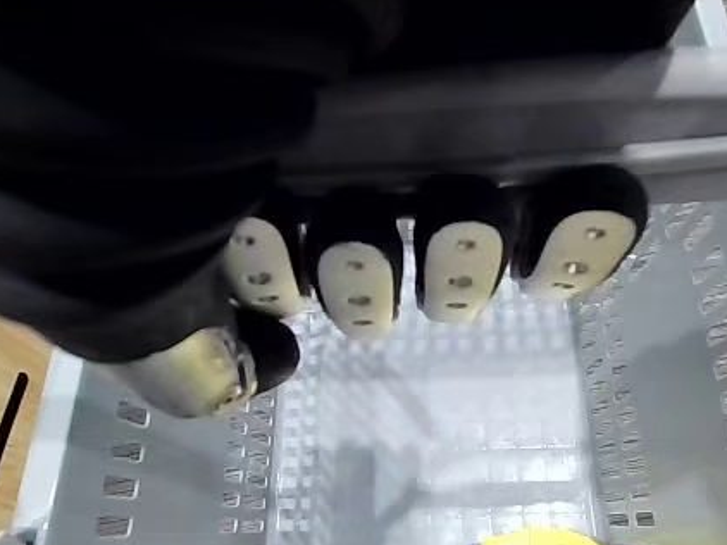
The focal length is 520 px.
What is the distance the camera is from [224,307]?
0.086 meters

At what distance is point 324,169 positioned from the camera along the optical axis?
0.275 feet

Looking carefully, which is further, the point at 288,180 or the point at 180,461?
the point at 180,461

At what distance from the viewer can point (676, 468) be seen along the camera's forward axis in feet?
0.691

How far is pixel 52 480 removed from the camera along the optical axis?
0.541 ft

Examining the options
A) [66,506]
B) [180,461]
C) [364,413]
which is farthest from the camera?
[364,413]

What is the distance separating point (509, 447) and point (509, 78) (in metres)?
0.292

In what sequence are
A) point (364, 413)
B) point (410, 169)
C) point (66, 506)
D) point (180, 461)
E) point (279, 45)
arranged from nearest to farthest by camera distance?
point (279, 45)
point (410, 169)
point (66, 506)
point (180, 461)
point (364, 413)

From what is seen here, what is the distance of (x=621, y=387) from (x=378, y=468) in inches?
6.12

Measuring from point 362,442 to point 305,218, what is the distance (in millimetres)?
280

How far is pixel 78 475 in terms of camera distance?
175mm

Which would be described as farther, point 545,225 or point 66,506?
point 66,506

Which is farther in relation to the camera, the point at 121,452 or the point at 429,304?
the point at 121,452

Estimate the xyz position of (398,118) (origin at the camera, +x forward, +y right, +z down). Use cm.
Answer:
(7.5, 0.5, -2.1)

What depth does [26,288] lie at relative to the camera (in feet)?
0.198

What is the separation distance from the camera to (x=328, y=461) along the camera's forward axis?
0.339 meters

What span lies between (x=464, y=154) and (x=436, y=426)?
28.3cm

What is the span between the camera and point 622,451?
269 mm

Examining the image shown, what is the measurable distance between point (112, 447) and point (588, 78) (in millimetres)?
200

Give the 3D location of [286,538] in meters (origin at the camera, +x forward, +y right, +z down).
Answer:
(0.319, -0.050, 0.172)

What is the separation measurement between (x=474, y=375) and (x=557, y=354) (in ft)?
0.182

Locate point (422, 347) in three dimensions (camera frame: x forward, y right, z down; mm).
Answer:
(365, 42, 53)

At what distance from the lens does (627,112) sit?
7.4cm
